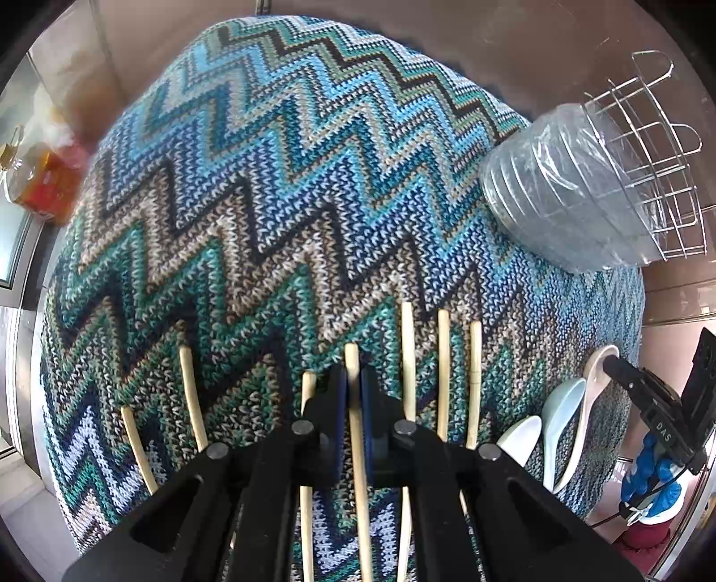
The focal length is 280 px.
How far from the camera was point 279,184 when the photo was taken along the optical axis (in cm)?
11.8

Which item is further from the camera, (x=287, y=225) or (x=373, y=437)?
(x=287, y=225)

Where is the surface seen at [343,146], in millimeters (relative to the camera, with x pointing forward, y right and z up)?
(129, -6, 82)

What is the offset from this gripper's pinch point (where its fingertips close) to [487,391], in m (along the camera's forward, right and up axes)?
(0.009, 0.077, -0.017)

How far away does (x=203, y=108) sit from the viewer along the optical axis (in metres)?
0.106

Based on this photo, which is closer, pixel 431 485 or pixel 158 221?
pixel 431 485

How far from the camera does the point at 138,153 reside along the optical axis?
0.092 metres

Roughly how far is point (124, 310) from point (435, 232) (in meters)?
0.160

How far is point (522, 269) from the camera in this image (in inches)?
6.15

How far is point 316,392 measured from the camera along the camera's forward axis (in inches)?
4.48

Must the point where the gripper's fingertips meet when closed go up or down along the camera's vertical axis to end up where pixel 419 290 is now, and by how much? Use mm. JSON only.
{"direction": "up", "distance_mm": 40}

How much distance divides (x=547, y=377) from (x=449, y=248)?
0.122 meters

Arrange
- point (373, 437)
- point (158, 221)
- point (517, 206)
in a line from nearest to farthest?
point (373, 437), point (158, 221), point (517, 206)

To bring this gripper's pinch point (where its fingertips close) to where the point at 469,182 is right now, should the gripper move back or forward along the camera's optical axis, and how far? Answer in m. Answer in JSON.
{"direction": "forward", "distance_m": 0.021}

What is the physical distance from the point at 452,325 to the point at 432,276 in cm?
2.7

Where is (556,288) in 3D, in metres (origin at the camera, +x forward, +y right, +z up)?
(0.166, 0.152, 0.010)

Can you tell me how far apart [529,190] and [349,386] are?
13.7 centimetres

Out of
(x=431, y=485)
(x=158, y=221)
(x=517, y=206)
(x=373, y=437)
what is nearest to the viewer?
(x=431, y=485)

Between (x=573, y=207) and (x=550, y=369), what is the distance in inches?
4.56

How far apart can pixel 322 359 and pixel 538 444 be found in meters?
0.175

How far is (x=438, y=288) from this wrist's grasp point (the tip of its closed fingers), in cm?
6.0

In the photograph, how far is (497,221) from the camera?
0.151m

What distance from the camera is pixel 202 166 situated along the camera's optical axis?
0.106m

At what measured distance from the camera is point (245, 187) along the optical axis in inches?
4.44

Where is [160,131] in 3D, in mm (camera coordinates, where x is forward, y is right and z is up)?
(96, -101, 89)

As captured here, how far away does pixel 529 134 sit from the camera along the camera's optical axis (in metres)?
0.111
